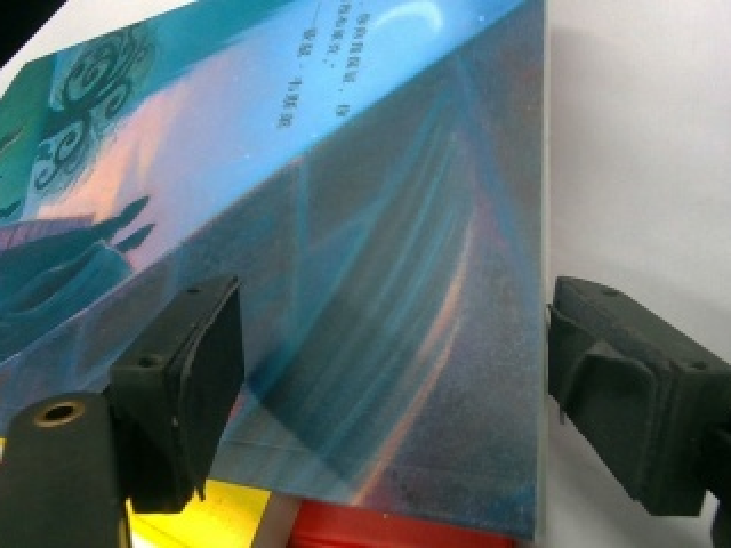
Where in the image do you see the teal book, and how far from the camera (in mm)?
(323, 206), 128 mm

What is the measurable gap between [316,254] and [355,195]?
0.73 inches

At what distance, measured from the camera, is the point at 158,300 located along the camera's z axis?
0.461 ft

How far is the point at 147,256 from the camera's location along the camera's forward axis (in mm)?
158

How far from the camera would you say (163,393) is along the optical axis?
0.07 meters

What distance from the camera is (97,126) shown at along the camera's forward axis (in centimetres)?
20.2

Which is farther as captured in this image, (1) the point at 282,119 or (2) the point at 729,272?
(1) the point at 282,119

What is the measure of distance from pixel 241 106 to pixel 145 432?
0.435 ft

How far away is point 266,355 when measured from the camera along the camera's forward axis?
10.7cm

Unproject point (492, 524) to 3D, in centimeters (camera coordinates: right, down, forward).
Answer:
(1.9, 3.8, 7.6)

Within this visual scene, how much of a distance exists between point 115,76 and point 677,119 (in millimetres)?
215

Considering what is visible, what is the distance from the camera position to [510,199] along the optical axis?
0.324ft

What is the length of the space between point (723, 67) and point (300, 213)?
130 mm

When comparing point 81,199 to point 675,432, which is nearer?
point 675,432

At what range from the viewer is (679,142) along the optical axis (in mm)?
142

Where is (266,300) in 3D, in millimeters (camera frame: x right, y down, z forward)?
(-24, 6, 118)

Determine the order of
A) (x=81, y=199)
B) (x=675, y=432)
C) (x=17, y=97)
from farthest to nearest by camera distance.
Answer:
(x=17, y=97) > (x=81, y=199) > (x=675, y=432)

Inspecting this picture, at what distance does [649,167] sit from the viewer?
14.2 cm
